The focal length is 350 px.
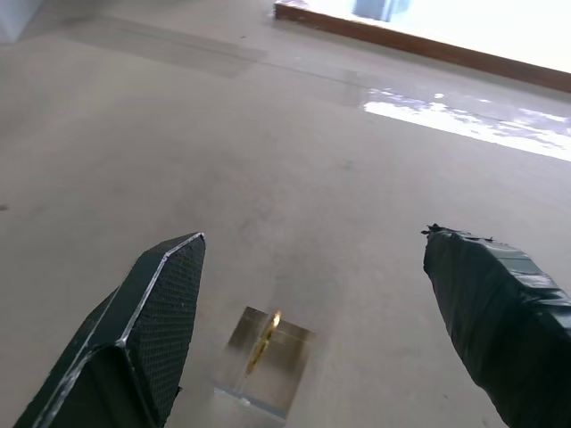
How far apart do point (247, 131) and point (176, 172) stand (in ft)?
0.179

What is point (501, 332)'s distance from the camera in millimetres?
68

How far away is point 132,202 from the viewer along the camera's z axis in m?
0.175

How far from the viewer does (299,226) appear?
6.94 inches

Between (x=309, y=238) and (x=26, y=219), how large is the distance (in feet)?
0.437

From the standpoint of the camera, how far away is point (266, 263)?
0.160 meters

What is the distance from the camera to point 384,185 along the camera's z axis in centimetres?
20.0

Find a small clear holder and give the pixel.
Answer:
(267, 361)

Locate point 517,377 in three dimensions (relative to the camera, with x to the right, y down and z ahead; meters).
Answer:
(0.043, 0.030, 0.064)

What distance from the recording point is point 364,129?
0.766 ft

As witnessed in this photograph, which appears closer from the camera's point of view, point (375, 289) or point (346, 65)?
point (375, 289)

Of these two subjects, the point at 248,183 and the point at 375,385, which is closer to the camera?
the point at 375,385

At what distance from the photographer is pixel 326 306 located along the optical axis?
0.148 meters

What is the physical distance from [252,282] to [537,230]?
152 mm

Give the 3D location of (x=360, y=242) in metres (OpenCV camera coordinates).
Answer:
(0.039, 0.012, 0.172)

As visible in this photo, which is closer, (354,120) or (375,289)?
(375,289)

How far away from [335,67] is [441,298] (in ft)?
0.786

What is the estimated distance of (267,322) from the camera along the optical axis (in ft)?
0.460
